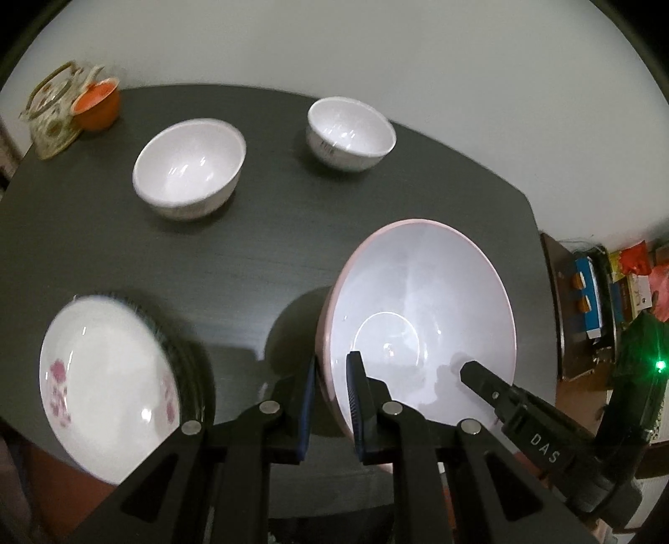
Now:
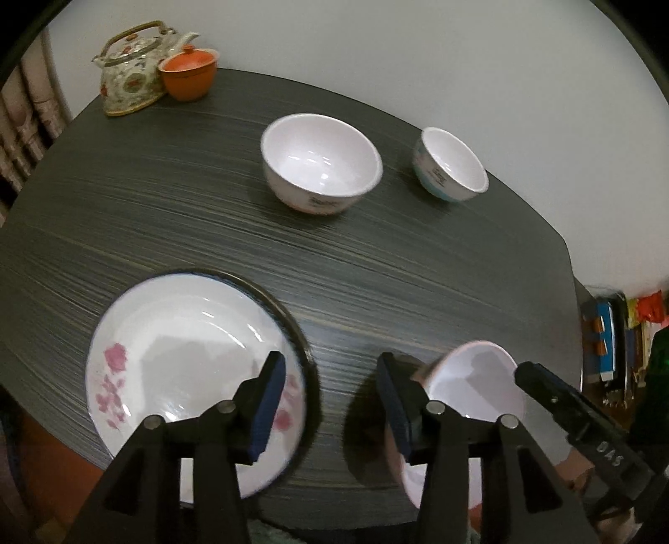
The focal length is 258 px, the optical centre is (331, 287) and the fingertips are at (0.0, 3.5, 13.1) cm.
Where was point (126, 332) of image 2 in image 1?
[62, 350]
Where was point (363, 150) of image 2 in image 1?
[228, 144]
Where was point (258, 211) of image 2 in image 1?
[154, 225]
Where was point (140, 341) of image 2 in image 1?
[73, 355]
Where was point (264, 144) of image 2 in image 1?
[135, 171]
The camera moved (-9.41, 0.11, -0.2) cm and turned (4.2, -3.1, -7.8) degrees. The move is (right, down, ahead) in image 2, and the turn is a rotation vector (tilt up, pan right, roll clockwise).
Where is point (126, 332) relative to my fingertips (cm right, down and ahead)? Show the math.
Match in image 1: (62, 350)
Lens distortion: too large to triangulate
Depth by eye ~ 14.1 cm
Right of the camera ~ -14.9 cm
Down from the camera ~ 3.3 cm
From the fingertips = (right, down, depth) - fingertips = (-14.9, 3.3, 14.1) - (0.0, 3.5, 13.1) = (-14.9, -0.2, 1.0) cm
Would the fingertips close on that exact spot? no
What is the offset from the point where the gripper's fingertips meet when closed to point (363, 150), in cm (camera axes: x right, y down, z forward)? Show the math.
Match in image 1: (228, 144)
Lens distortion: too large to triangulate
Depth by eye ~ 23.0 cm
Right of the camera ~ 3.2 cm
Down from the camera ~ -13.7 cm
From the fingertips = (right, down, depth) - fingertips = (3.2, -13.7, 23.0) - (0.0, 3.5, 13.1) = (3.2, -17.2, 9.9) cm
Would the fingertips close on that exact spot? no
